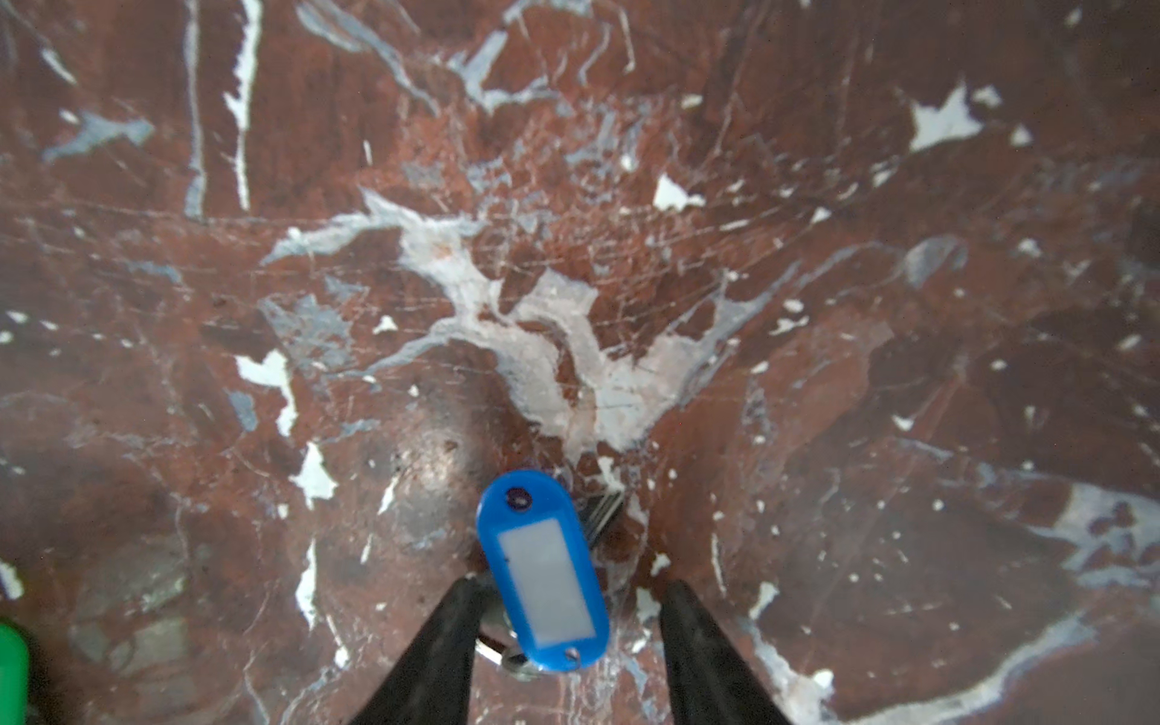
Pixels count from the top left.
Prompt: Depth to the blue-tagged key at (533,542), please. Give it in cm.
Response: Depth: 8.5 centimetres.

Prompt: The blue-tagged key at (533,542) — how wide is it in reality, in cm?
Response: Around 2.1 centimetres, I'd say.

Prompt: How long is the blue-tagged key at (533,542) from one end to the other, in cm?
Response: Maybe 4.7 centimetres.

